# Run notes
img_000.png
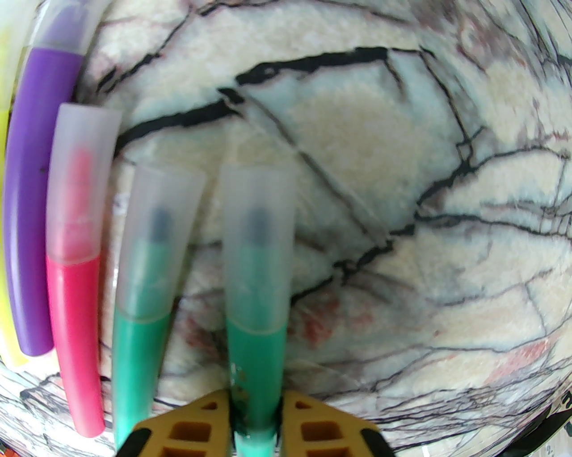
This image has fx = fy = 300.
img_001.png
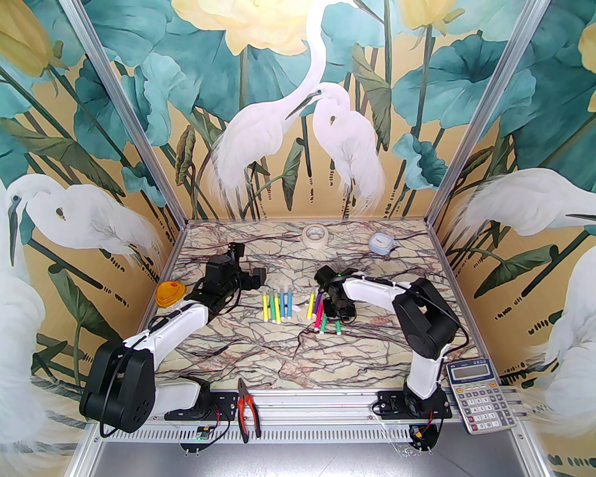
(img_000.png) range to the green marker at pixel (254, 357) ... 0.069m
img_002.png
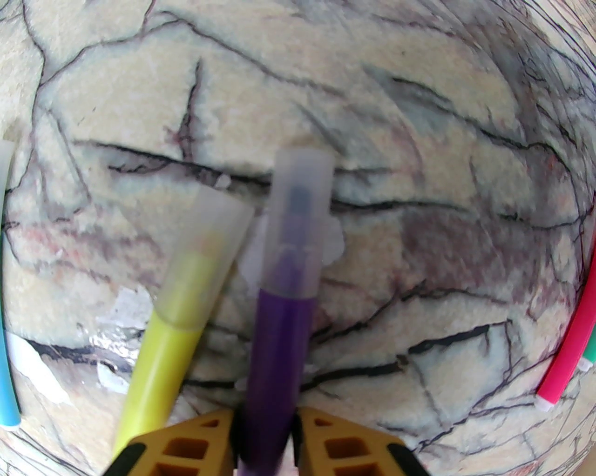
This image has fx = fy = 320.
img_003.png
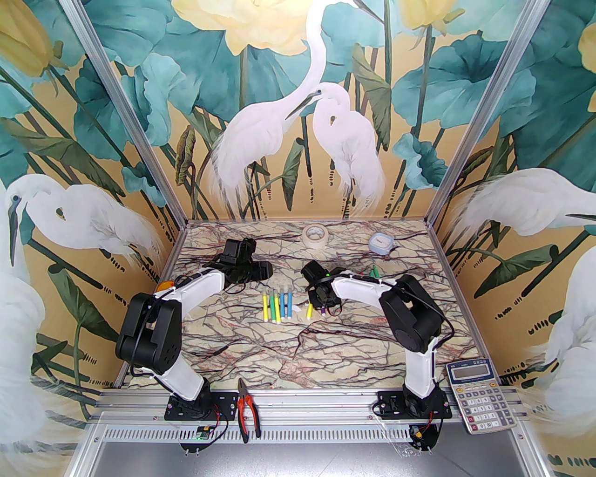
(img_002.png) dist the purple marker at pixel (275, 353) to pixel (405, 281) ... 0.045m
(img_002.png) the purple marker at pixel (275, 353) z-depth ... 0.076m
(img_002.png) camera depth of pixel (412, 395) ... 0.092m
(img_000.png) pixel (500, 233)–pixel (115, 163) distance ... 0.113m
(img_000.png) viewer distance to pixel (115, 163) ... 0.065m
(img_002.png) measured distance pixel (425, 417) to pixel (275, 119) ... 0.118m
